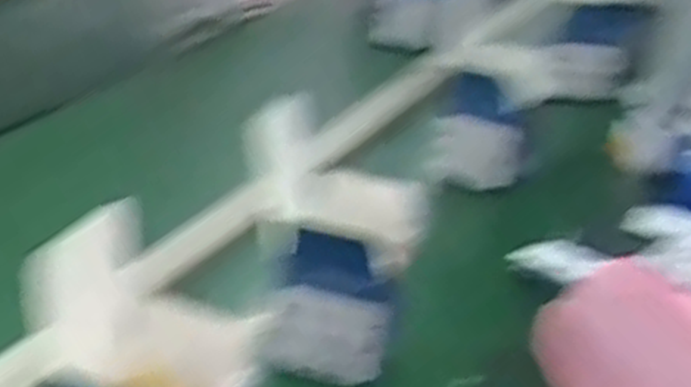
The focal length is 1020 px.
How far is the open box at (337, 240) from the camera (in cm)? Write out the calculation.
Endpoints: (308, 95), (332, 385)
Physical span ≈ 20.5 cm
Span in the image = sqrt((332 - 308)^2 + (385 - 95)^2) = 291 px
Distance = focal length * physical span / span in the image = 1020 * 20.5 / 291 = 71.9 cm
